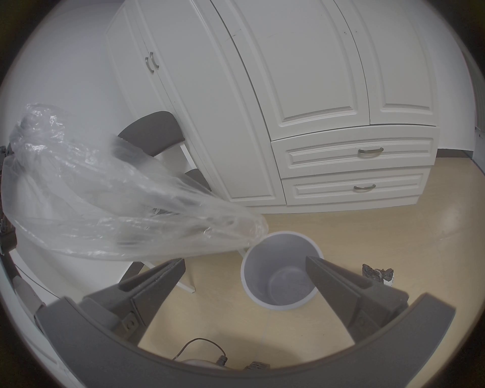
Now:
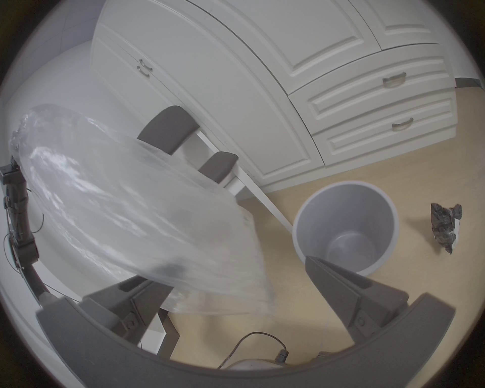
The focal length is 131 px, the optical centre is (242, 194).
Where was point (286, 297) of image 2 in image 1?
[230, 312]
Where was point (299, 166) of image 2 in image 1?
[264, 199]
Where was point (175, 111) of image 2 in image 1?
[167, 117]
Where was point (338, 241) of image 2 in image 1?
[281, 273]
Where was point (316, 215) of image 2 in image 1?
[265, 251]
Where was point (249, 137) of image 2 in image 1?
[227, 164]
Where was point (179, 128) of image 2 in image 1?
[165, 136]
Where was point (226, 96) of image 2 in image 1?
[217, 122]
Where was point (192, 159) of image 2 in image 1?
[169, 164]
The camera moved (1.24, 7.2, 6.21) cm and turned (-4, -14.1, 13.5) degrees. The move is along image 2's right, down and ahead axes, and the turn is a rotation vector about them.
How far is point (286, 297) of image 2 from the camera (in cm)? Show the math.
Match in image 1: (230, 312)
Lens distortion: too large to triangulate
Depth by eye ≈ 38.3 cm
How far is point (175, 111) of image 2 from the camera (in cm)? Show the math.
Match in image 1: (167, 117)
Lens distortion: too large to triangulate
Depth by eye ≈ 53.4 cm
